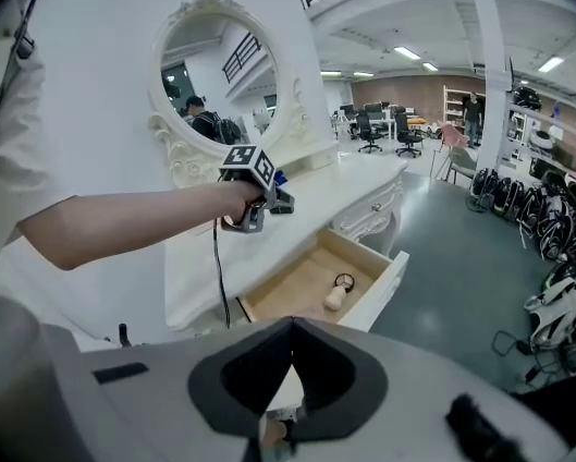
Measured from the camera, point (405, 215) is 145.5 centimeters away.
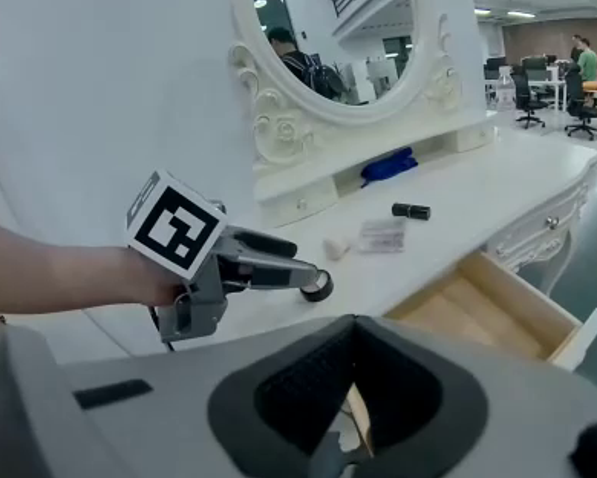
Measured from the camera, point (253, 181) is 60.1 centimeters away.
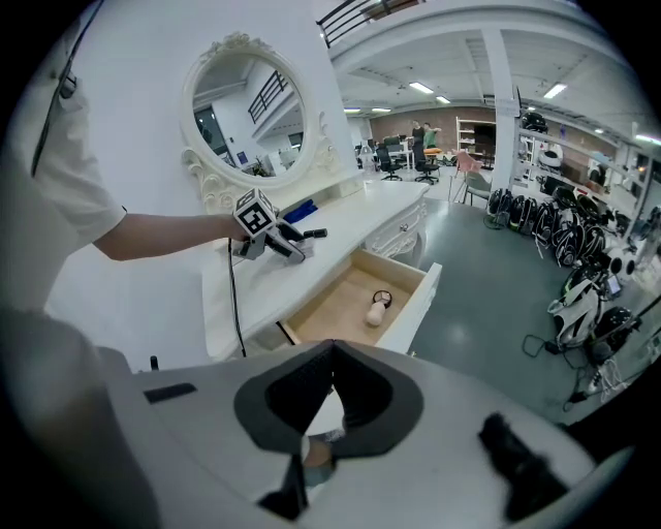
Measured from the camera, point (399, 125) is 423.6 centimeters away.
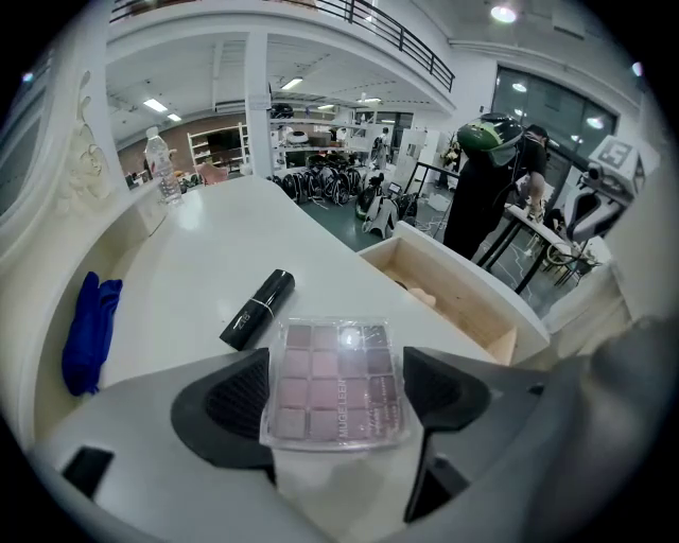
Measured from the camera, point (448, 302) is 30.2 centimeters away.
